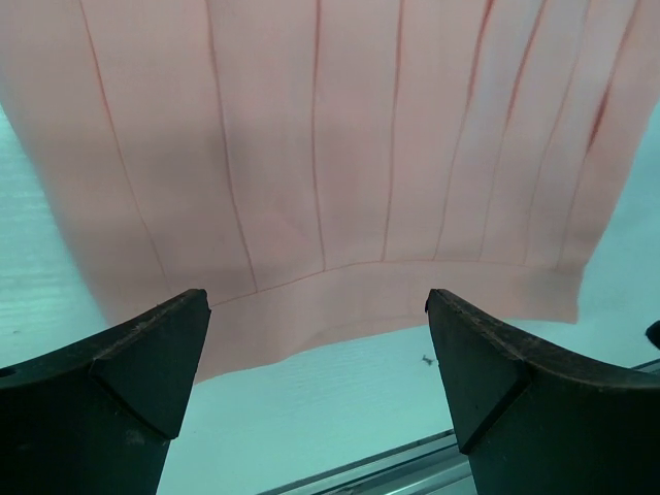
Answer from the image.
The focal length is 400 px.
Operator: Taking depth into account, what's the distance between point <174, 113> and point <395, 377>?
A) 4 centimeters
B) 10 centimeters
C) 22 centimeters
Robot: C) 22 centimeters
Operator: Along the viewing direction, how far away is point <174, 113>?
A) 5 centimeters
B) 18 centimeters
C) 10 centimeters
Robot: B) 18 centimeters
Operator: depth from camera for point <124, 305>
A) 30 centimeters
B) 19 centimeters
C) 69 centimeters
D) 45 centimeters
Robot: B) 19 centimeters
